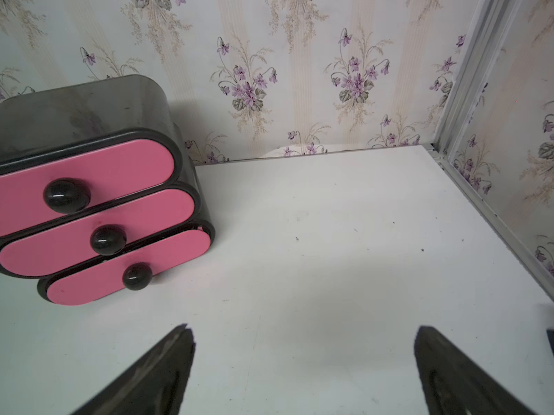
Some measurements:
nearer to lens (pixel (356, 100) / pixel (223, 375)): Pixel (223, 375).
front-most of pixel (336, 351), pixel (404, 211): Pixel (336, 351).
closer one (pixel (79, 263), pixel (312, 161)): Pixel (79, 263).
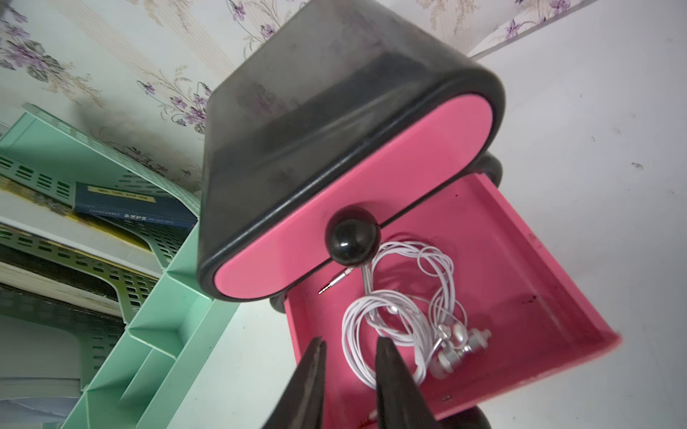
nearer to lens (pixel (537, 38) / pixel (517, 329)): Pixel (517, 329).
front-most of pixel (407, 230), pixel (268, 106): Pixel (268, 106).
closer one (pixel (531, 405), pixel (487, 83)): Pixel (487, 83).
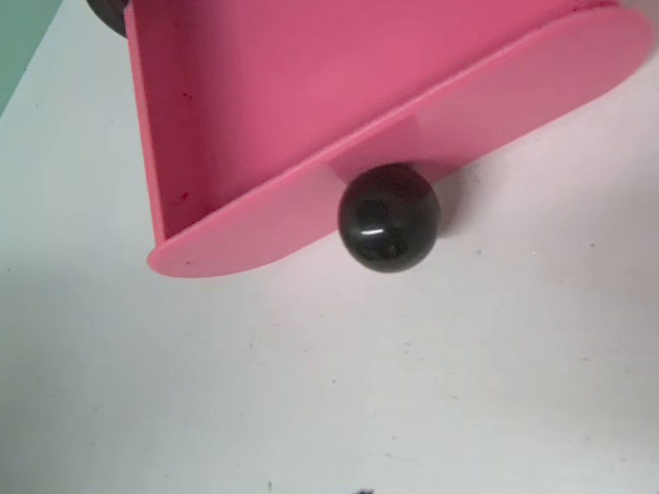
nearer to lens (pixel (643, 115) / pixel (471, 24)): Pixel (643, 115).
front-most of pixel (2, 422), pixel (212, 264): Pixel (212, 264).
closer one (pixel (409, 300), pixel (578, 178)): Pixel (578, 178).
